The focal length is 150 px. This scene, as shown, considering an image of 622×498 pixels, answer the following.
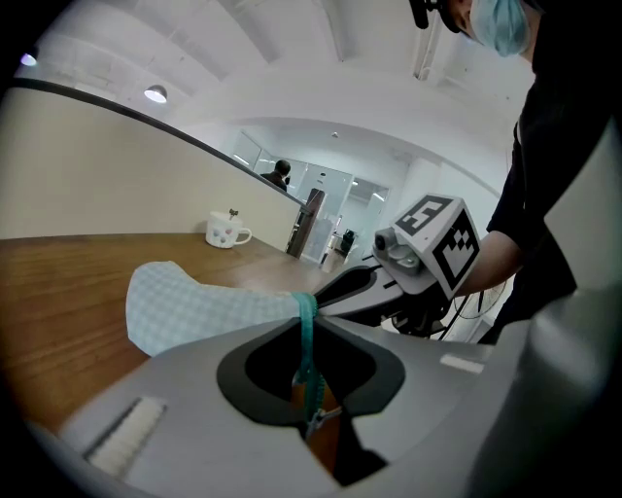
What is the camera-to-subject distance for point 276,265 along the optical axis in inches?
17.70

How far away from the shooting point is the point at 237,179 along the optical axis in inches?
19.06

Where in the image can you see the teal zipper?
[307,331]

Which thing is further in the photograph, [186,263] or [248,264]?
[248,264]

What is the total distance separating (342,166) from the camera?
3355mm

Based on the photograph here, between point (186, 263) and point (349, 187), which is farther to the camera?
point (349, 187)

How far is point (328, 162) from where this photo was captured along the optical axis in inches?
135.37

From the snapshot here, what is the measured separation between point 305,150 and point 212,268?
13.928ft

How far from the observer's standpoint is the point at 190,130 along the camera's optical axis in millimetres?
2313

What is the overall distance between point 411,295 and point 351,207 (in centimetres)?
413.7

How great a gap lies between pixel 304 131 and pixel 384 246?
4.628 meters

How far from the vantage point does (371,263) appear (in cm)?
17.1

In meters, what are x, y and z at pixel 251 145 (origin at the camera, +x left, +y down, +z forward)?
(1.505, -2.696, 3.300)

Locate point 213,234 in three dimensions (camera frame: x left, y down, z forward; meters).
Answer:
(0.265, -0.034, 0.369)

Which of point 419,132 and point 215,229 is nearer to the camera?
point 215,229

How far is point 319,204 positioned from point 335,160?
7.855ft

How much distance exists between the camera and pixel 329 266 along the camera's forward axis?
12.554 feet

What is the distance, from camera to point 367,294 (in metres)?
0.133
